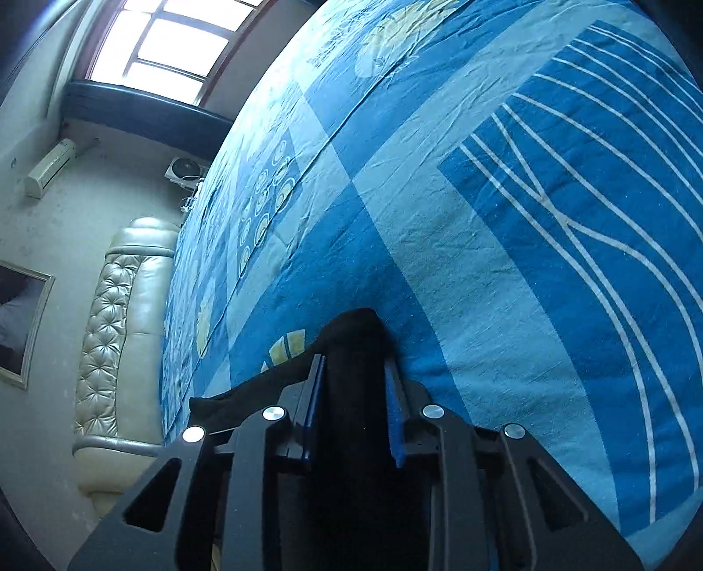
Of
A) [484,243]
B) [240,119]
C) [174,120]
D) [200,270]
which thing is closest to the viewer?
[484,243]

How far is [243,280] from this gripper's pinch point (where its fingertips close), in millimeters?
176

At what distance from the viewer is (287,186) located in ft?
0.710

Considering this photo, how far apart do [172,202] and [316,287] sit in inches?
108.43

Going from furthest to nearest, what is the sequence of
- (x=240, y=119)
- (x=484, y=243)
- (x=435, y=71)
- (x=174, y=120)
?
(x=174, y=120) > (x=240, y=119) > (x=435, y=71) > (x=484, y=243)

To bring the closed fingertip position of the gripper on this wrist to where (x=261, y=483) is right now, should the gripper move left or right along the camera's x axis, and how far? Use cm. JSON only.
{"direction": "left", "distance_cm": 2.3}

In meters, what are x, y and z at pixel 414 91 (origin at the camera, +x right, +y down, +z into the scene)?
(0.033, -0.113, 0.117)

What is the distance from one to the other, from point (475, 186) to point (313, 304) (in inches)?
4.12

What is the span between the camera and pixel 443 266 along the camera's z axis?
0.305 ft

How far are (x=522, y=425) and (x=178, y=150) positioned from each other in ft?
11.190

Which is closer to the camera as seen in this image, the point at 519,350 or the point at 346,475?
the point at 519,350

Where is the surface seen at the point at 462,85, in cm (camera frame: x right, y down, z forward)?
(5.1, -10.0, 9.3)

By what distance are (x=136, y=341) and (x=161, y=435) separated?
1.746 ft

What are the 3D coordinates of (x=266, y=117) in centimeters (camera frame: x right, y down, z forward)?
(-17.6, -34.8, 42.5)

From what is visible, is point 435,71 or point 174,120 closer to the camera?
point 435,71

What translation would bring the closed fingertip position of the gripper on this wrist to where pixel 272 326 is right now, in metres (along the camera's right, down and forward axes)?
(-0.060, -0.014, 0.056)

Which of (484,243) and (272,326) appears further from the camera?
(272,326)

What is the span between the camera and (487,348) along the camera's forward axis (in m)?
0.075

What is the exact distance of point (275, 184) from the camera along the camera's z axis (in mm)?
243

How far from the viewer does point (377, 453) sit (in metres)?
0.092

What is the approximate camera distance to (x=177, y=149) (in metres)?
2.213

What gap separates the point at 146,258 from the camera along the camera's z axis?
1.396 metres

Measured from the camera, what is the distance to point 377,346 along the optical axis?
109 millimetres

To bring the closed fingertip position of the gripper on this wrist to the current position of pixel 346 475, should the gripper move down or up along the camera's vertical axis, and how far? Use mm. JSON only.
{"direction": "down", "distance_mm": 34}

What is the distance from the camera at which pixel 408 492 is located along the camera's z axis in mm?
76

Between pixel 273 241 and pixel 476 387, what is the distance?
0.188 meters

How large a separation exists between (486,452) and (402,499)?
40 millimetres
